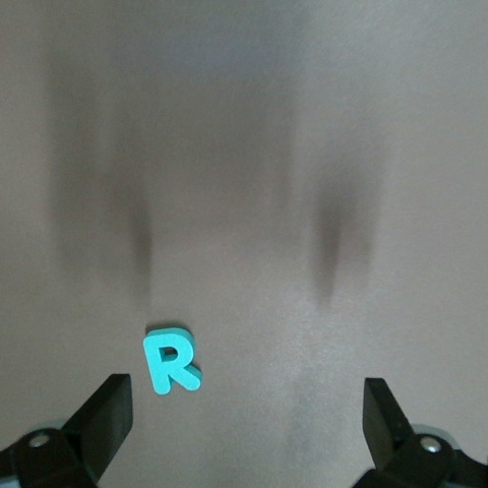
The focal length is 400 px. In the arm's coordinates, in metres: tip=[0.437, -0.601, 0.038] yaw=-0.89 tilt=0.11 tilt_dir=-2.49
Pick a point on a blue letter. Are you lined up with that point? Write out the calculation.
Blue letter: at (167, 368)
Spot straight below the gripper: (254, 346)
Gap right in the picture ≈ -0.045 m
Gap up in the picture ≈ -0.008 m
Picture right, in the arm's axes = (cos(yaw), sin(yaw)) = (cos(-0.89), sin(-0.89)) = (0.629, -0.777)
Picture up, in the arm's axes = (-sin(yaw), cos(yaw)) = (0.777, 0.629)
Move = gap right × picture right + gap up × picture up = -0.045 × (0.629, -0.777) + (-0.008) × (0.777, 0.629) = (-0.035, 0.030) m
Goal = tip + move = (0.437, -0.601) + (-0.035, 0.030) = (0.402, -0.571) m
Length of the move = √((-0.035)² + 0.030²) = 0.046 m
Lined up (within 0.02 m)? 0.046 ≥ 0.02, so no
